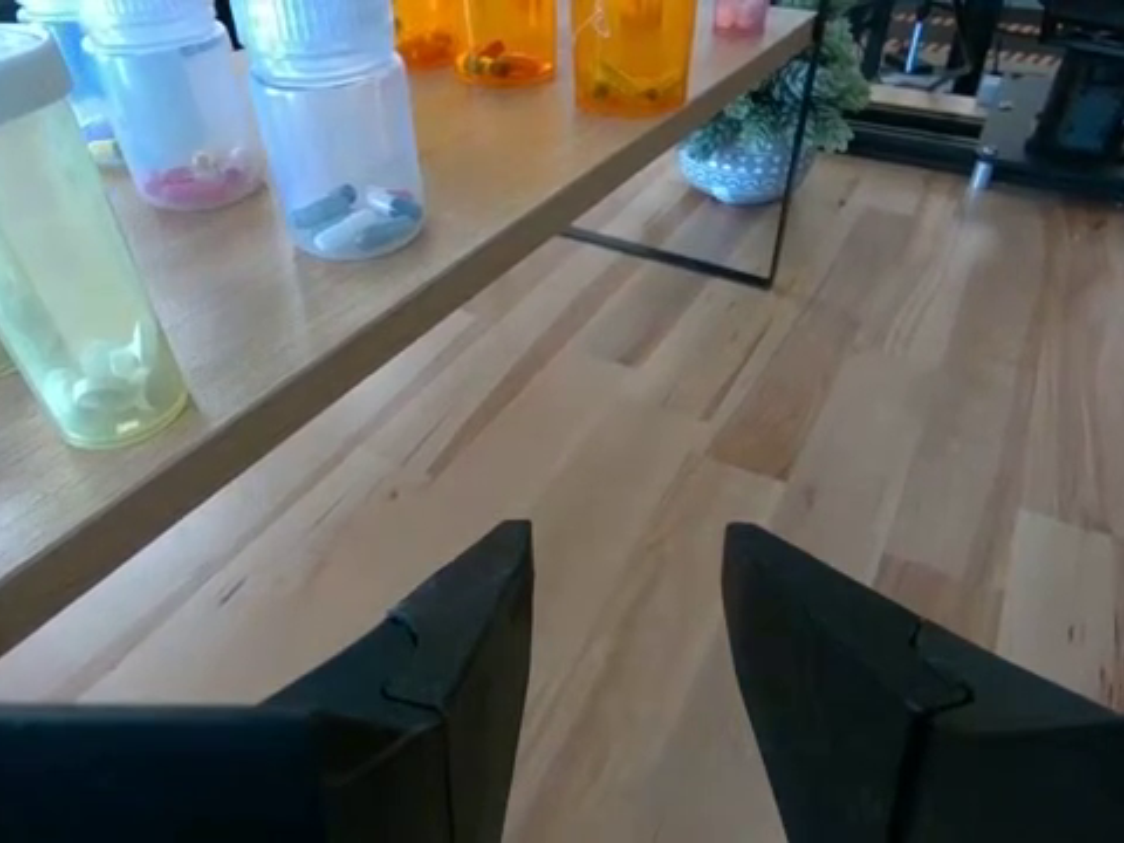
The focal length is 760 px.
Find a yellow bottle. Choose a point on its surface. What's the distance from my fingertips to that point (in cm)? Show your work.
Where the fingertips would meet: at (642, 561), depth: about 11.0 cm
Yellow bottle: at (626, 66), depth: about 25.1 cm
Forward = object depth - fingertip depth = 25.1 - 11.0 = 14.1 cm
Right of the fingertips: about 0.8 cm
Down from the fingertips: about -13.9 cm
Straight-line distance = sqrt(forward^2 + right^2 + down^2) = sqrt(14.1^2 + 0.8^2 + (-13.9)^2) = 19.8 cm
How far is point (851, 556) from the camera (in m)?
0.295
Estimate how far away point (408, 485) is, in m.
0.329
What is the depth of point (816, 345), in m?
0.402
